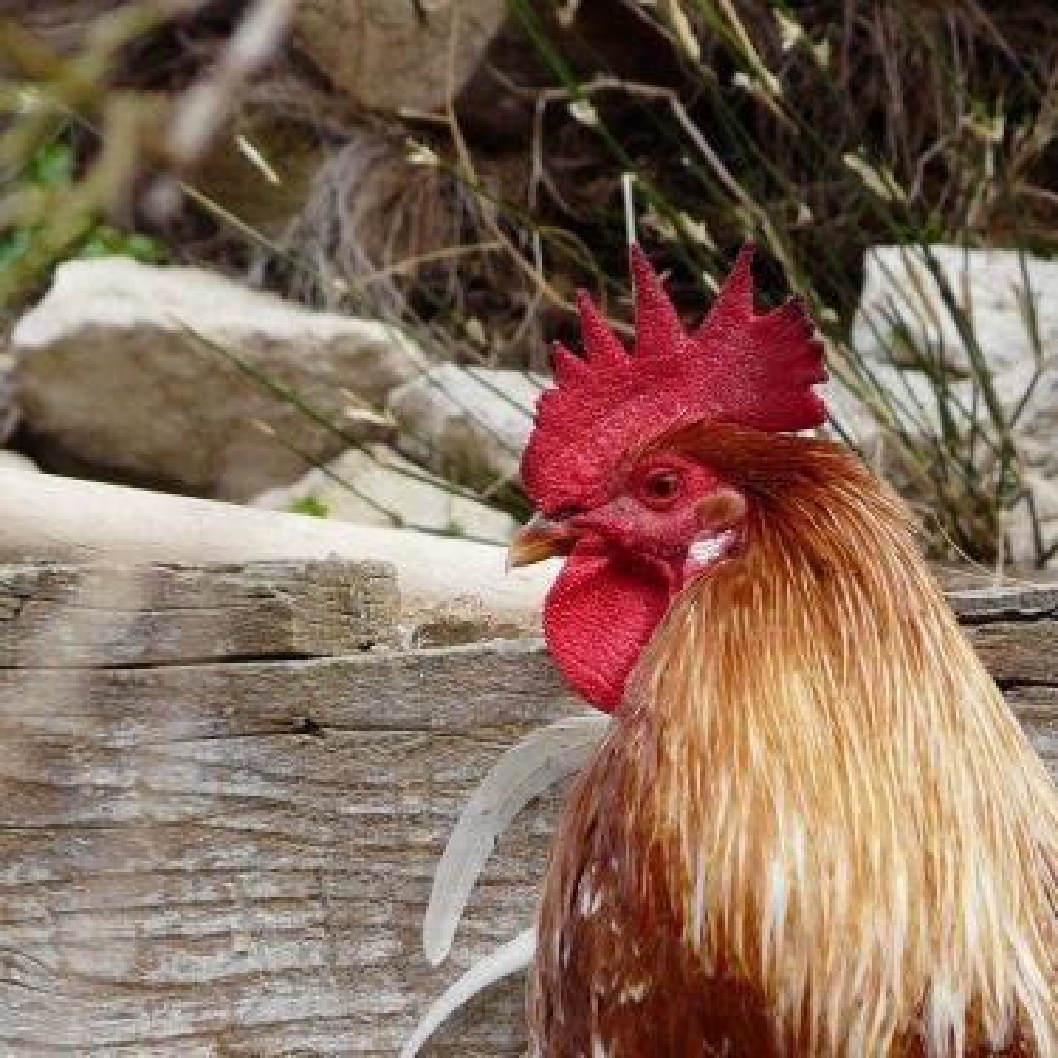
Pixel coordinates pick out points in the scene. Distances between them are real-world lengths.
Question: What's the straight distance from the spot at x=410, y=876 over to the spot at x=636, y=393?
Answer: 0.19 m

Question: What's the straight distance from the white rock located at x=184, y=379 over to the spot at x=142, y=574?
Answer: 0.74 m

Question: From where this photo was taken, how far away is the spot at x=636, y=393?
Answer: 0.79 m

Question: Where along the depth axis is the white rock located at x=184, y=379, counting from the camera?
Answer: 1.61 m

